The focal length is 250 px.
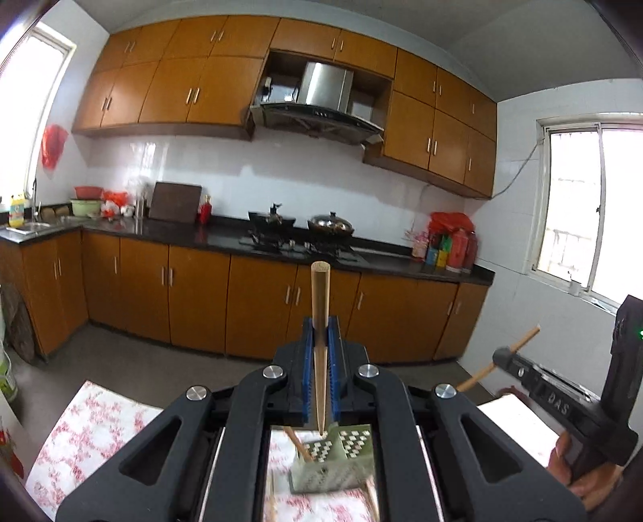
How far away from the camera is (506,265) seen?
1.542 metres

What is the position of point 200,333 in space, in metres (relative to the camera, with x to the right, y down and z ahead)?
(-0.744, 0.452, 1.365)

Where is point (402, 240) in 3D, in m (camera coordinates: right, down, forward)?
(0.710, -0.176, 2.062)

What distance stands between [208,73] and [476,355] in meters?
2.931

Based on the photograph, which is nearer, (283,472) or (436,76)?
(283,472)

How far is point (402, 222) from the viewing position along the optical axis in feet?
6.647

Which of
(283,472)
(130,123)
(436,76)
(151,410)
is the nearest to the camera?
(283,472)

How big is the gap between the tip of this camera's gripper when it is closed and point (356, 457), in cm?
24.8

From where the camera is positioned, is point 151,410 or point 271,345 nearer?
point 151,410

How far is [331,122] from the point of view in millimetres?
1359

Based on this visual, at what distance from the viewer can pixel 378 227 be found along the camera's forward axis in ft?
6.567

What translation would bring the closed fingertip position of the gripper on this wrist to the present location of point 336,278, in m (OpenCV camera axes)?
(0.089, 0.066, 1.300)

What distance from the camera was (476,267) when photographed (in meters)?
1.856

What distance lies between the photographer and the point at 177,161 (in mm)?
1598

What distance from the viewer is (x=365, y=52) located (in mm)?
1292

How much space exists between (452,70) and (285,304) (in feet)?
7.485

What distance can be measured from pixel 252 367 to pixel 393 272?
1076 mm

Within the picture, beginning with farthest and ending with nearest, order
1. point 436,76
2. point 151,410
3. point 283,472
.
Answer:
point 436,76, point 151,410, point 283,472

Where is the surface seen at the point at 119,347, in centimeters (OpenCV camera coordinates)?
(-132.1, 57.1, 115.2)

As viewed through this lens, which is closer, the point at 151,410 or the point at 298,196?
the point at 151,410

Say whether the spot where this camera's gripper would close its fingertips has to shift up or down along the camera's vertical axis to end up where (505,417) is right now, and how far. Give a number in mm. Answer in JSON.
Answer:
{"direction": "down", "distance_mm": 420}

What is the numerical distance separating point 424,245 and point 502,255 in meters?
0.701

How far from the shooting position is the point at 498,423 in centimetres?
44.0

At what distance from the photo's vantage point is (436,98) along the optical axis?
4.771 feet

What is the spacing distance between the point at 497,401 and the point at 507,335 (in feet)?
3.975

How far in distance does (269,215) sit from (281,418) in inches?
56.24

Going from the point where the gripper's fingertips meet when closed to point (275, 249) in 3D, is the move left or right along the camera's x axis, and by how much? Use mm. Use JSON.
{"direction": "left", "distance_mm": 260}
